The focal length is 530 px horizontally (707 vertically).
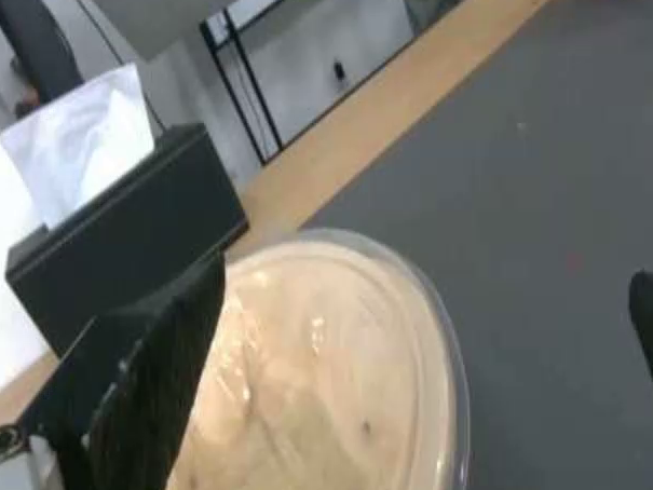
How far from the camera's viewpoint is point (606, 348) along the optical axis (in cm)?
21.4

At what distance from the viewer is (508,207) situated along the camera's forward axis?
0.333m

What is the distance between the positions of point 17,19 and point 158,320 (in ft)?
2.478

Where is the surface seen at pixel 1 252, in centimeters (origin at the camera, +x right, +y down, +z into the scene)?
(-35.8, 0.7, 62.2)

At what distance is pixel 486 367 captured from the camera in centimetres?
24.4

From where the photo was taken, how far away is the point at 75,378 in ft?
0.295

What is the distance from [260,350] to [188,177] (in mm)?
300

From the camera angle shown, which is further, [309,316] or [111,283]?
[111,283]

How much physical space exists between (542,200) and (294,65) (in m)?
2.842

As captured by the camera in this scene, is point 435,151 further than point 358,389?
Yes

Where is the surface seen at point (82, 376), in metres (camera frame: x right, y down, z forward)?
(-0.040, 0.016, 0.090)

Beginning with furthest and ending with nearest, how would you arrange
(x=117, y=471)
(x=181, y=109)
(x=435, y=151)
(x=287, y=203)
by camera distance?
(x=181, y=109) → (x=287, y=203) → (x=435, y=151) → (x=117, y=471)

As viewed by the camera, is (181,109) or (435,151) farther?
(181,109)

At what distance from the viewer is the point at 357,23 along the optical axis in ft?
10.362

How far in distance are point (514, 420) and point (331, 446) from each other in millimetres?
78

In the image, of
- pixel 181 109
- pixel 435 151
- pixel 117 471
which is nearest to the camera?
pixel 117 471

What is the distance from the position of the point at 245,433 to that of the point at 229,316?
4.7 centimetres

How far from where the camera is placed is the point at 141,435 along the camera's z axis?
94mm

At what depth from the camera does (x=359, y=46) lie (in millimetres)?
3181

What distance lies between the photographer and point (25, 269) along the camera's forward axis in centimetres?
48.0

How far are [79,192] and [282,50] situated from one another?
257.8 centimetres

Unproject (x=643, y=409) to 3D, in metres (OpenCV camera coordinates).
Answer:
(0.121, 0.047, 0.185)

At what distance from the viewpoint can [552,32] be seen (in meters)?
0.523
